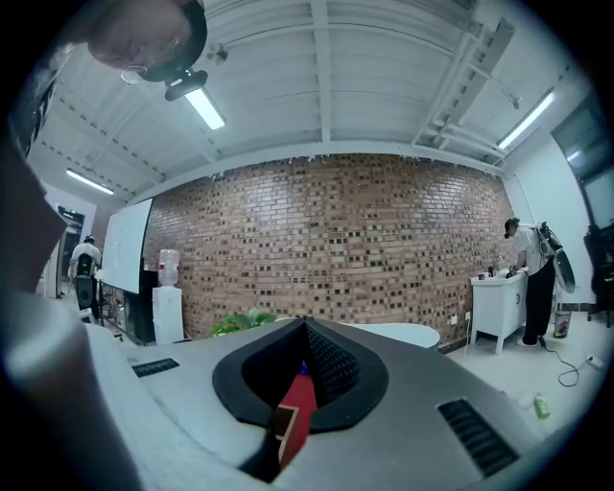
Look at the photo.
**Question:** How much distance separates the camera from the point at column 334, row 251?
Options: 1.8 m | 1.2 m
**Answer:** 1.8 m

**Question:** How much distance separates the camera from the point at column 295, row 191?
Options: 1.2 m | 2.0 m
**Answer:** 2.0 m

**Question:** How much distance separates the camera from the point at column 230, row 219?
Options: 2.1 m | 4.0 m
**Answer:** 2.1 m

**Question:** How much distance separates the camera from the point at column 386, row 306?
Options: 0.5 m | 2.8 m | 1.6 m | 0.9 m
**Answer:** 1.6 m

**Question:** How much distance separates the camera from the point at column 397, row 151?
Options: 3.9 m | 2.0 m
**Answer:** 2.0 m

